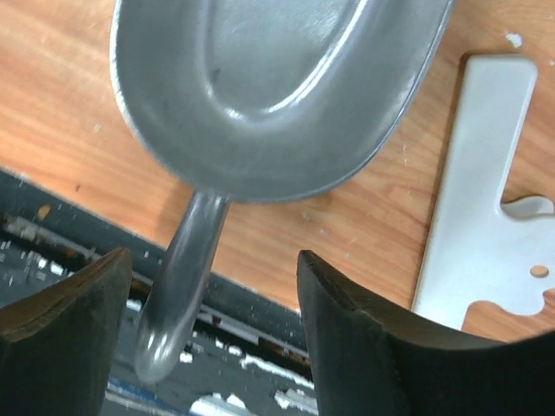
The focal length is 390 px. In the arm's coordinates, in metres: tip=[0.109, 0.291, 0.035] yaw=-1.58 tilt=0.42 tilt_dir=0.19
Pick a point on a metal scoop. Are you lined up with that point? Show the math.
Metal scoop: pixel (283, 72)
Spot straight below the gripper: (212, 261)
Gap right in the picture ≈ 0.023 m
Gap up in the picture ≈ 0.066 m
Picture right, in the arm's axes = (cos(yaw), sin(yaw)) = (cos(-1.58), sin(-1.58)) = (-0.009, -1.000)
Picture up, in the arm's axes = (-sin(yaw), cos(yaw)) = (1.000, -0.009)
Move = gap right × picture right + gap up × picture up = 0.023 × (-0.009, -1.000) + 0.066 × (1.000, -0.009) = (0.066, -0.024) m
Target = tip + move = (0.109, 0.291) + (0.066, -0.024) = (0.175, 0.267) m
Distance to move = √(0.066² + (-0.024)²) = 0.070 m
Lined up (within 0.02 m)? 0.070 ≥ 0.02, so no
